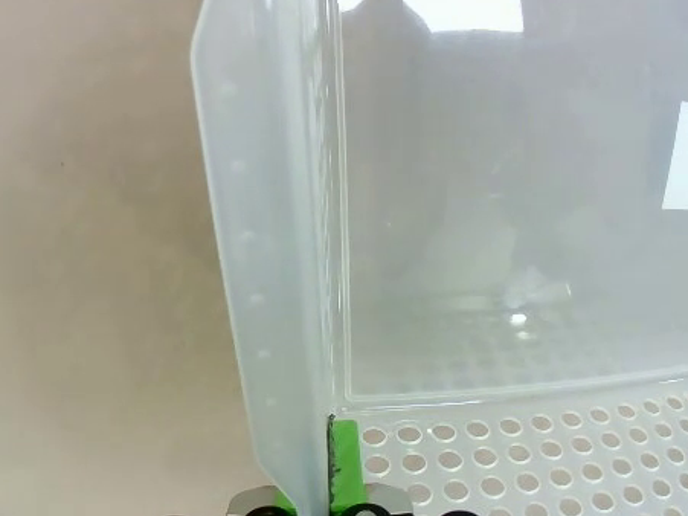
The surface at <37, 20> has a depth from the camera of 0.138 meters.
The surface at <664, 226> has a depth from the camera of 0.169 meters.
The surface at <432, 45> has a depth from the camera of 0.142 meters.
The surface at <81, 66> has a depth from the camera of 0.146 meters.
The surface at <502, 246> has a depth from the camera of 0.171 meters.
